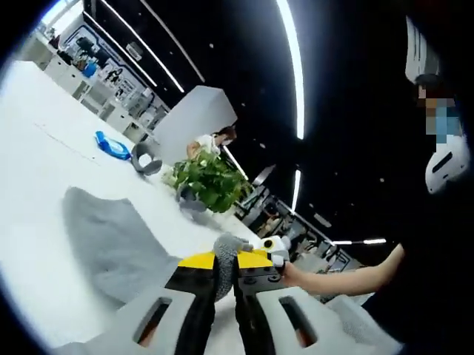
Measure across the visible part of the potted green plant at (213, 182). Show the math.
Real span ≈ 36.8 cm
Endpoints: (179, 162), (239, 198)
Span in the image = √((239 - 179)² + (198 - 162)²) = 70 px
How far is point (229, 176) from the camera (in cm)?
76.5
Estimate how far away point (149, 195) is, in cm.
49.3
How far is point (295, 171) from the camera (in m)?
4.38
